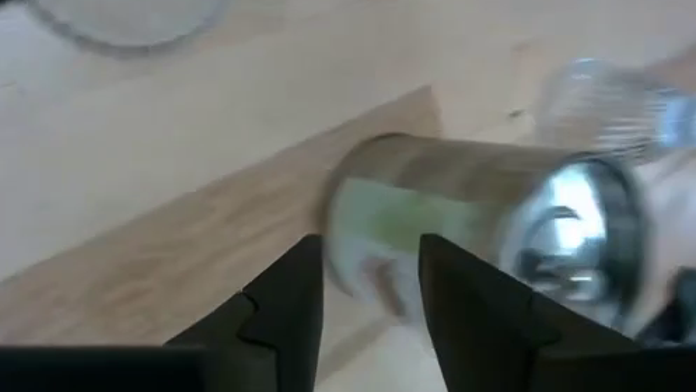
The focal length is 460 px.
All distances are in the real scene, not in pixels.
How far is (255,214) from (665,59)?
14.12 inches

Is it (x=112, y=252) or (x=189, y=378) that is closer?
(x=189, y=378)

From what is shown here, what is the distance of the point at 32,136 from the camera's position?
0.424 ft

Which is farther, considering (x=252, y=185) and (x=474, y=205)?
(x=252, y=185)

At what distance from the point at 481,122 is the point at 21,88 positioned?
0.653 ft

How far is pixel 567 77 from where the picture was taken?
283 mm

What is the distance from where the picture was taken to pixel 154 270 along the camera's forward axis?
15.0cm

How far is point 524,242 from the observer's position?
129 millimetres

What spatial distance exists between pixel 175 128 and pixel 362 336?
0.394 ft

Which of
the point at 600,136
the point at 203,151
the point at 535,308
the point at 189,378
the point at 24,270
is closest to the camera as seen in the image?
the point at 189,378

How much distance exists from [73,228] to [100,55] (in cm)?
5.4

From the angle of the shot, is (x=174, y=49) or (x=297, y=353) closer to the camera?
(x=297, y=353)

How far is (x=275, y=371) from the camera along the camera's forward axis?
58 mm

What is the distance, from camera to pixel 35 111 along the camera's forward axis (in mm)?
129

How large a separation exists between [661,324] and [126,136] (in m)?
0.447

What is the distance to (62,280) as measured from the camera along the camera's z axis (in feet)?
0.446

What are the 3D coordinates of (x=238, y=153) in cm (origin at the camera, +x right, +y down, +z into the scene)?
(-4.0, -1.6, 16.3)

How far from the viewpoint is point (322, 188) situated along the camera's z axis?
7.26 inches

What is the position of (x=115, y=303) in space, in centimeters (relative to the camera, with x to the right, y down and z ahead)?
(-7.5, 3.5, 14.5)

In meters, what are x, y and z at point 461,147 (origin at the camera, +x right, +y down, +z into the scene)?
(0.041, -0.018, 0.164)

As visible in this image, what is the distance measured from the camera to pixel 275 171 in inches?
6.78

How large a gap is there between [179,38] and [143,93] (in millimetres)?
22

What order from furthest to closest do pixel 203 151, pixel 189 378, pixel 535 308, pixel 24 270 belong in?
1. pixel 203 151
2. pixel 24 270
3. pixel 535 308
4. pixel 189 378
